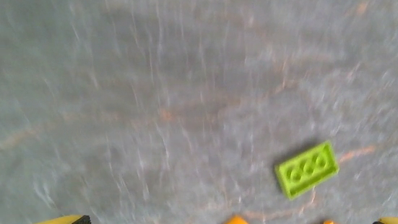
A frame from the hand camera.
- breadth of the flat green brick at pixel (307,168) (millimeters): 35
